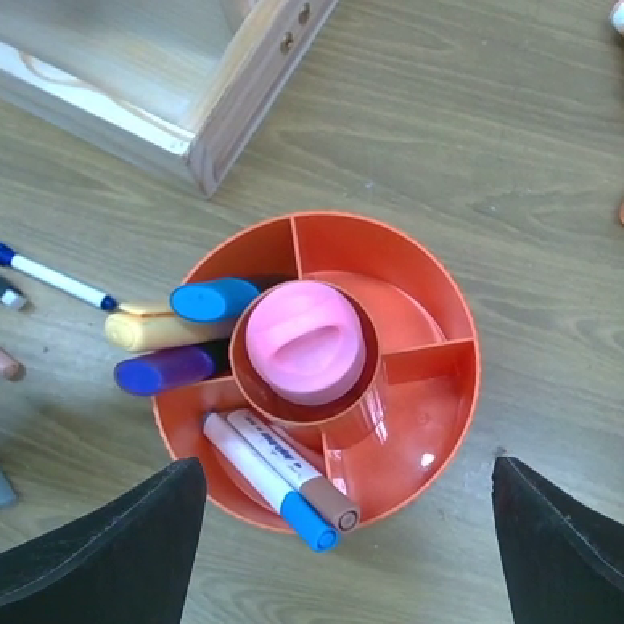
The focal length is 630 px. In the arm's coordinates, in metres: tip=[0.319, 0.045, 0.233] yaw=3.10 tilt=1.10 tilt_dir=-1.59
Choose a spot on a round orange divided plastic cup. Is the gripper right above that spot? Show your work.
Round orange divided plastic cup: at (383, 443)
Where the gripper would land: (374, 505)
Error right in the picture ≈ 0.004 m
Error up in the picture ≈ 0.035 m
Picture right, in the arm's axes = (cos(yaw), sin(yaw)) = (cos(3.10), sin(3.10)) = (-0.999, 0.042)
Picture up, in the arm's axes = (-sin(yaw), cos(yaw)) = (-0.042, -0.999)
Move = error right × picture right + error up × picture up = 0.004 × (-0.999, 0.042) + 0.035 × (-0.042, -0.999) = (-0.005, -0.035) m
Goal = tip + move = (0.319, 0.045) + (-0.005, -0.035) = (0.314, 0.010) m
Distance to move = √((-0.005)² + (-0.035)²) = 0.035 m
Lined up (within 0.02 m)? 0.035 ≥ 0.02, so no
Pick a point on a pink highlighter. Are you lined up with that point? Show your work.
Pink highlighter: at (304, 333)
Where the gripper would land: (374, 505)
Error right in the picture ≈ -0.019 m
Error up in the picture ≈ 0.054 m
Picture right, in the arm's axes = (cos(yaw), sin(yaw)) = (cos(3.10), sin(3.10)) = (-0.999, 0.042)
Picture up, in the arm's axes = (-sin(yaw), cos(yaw)) = (-0.042, -0.999)
Move = error right × picture right + error up × picture up = -0.019 × (-0.999, 0.042) + 0.054 × (-0.042, -0.999) = (0.017, -0.055) m
Goal = tip + move = (0.319, 0.045) + (0.017, -0.055) = (0.336, -0.010) m
Distance to move = √(0.017² + (-0.055)²) = 0.058 m
Lined up (within 0.02 m)? 0.058 ≥ 0.02, so no
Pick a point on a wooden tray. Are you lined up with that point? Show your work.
Wooden tray: at (168, 84)
Where the gripper would land: (374, 505)
Error right in the picture ≈ -0.137 m
Error up in the picture ≈ 0.281 m
Picture right, in the arm's axes = (cos(yaw), sin(yaw)) = (cos(3.10), sin(3.10)) = (-0.999, 0.042)
Picture up, in the arm's axes = (-sin(yaw), cos(yaw)) = (-0.042, -0.999)
Move = error right × picture right + error up × picture up = -0.137 × (-0.999, 0.042) + 0.281 × (-0.042, -0.999) = (0.125, -0.286) m
Goal = tip + move = (0.319, 0.045) + (0.125, -0.286) = (0.444, -0.241) m
Distance to move = √(0.125² + (-0.286)²) = 0.312 m
Lined up (within 0.02 m)? 0.312 ≥ 0.02, so no
